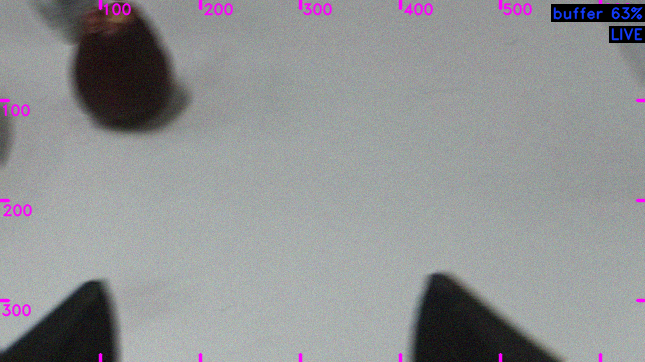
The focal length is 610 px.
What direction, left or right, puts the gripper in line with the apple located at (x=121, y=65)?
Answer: Left
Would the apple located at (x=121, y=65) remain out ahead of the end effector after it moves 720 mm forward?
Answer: No
